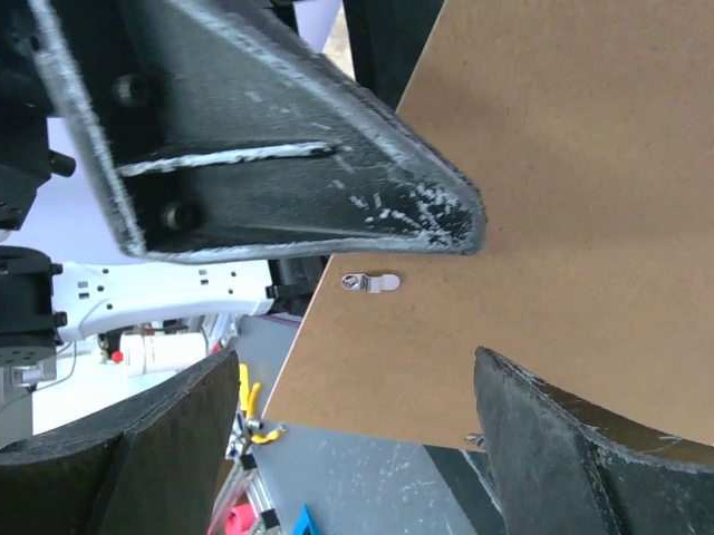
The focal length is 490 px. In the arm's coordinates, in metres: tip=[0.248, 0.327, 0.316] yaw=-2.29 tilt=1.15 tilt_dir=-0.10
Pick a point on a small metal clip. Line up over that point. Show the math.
Small metal clip: at (356, 281)
Where the gripper would land: (593, 331)
Offset right in the picture ≈ -0.040 m
Offset up in the picture ≈ 0.025 m
Picture right, in the arm's axes = (cos(yaw), sin(yaw)) = (cos(-2.29), sin(-2.29)) = (-0.659, -0.752)
Picture up, in the arm's axes = (-sin(yaw), cos(yaw)) = (0.752, -0.659)
Move = offset right * picture right + offset up * picture up = -0.040 * (-0.659, -0.752) + 0.025 * (0.752, -0.659) = (0.045, 0.014) m
New position = tip + move = (0.248, 0.327) + (0.045, 0.014) = (0.293, 0.341) m
Length of the move = sqrt(0.045^2 + 0.014^2) = 0.047 m
Lined up already (within 0.02 m)? 0.047 >= 0.02, so no
